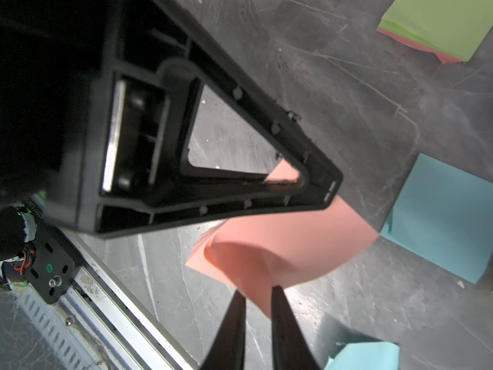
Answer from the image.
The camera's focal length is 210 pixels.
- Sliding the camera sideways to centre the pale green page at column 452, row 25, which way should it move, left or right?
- Right.
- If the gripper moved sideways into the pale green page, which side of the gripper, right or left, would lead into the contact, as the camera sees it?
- Right.
